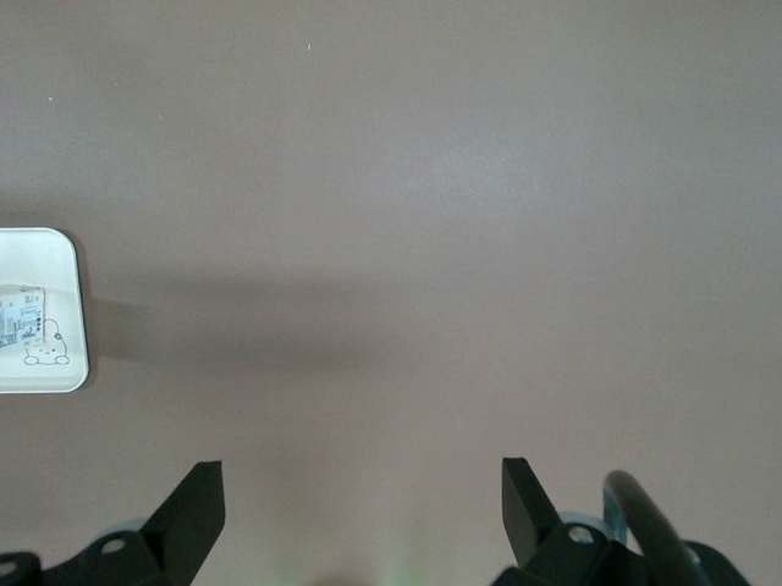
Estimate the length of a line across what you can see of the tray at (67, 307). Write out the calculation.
True size ≈ 22.1 cm
Edges: (44, 228), (44, 392)
Size in the image = 392 - 228 = 164 px
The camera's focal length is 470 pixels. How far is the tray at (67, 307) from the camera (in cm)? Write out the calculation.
Depth = focal length × true size / size in the image = 470 × 22.1 / 164 = 63.3 cm
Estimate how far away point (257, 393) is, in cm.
64.3
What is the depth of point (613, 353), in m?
0.637
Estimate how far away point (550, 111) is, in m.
0.584
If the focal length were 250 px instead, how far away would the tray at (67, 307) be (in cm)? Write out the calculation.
Depth = focal length × true size / size in the image = 250 × 22.1 / 164 = 33.7 cm
